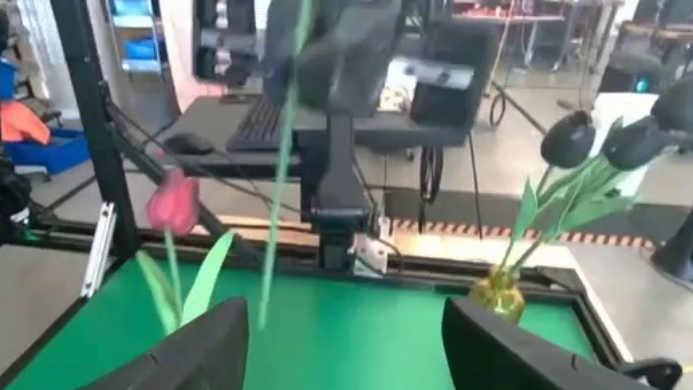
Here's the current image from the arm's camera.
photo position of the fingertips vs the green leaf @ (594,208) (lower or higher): lower
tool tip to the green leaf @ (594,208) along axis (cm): 29.4
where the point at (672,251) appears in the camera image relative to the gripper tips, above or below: above
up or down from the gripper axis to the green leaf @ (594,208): down
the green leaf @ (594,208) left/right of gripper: right
